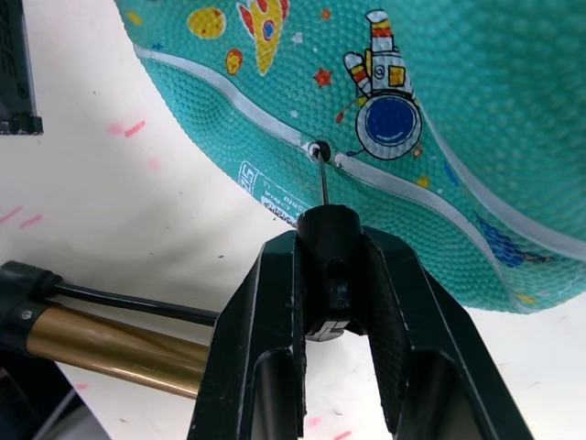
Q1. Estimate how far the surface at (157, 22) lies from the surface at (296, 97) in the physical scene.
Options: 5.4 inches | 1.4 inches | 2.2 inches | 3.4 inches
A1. 2.2 inches

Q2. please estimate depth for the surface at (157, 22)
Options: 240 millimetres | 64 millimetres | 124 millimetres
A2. 124 millimetres

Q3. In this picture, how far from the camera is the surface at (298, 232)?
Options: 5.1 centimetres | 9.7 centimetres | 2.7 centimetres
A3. 9.7 centimetres

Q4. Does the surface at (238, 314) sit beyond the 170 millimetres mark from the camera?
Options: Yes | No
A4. No

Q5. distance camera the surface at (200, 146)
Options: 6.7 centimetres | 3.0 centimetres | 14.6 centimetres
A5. 14.6 centimetres

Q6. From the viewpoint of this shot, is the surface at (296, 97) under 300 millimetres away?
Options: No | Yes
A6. Yes

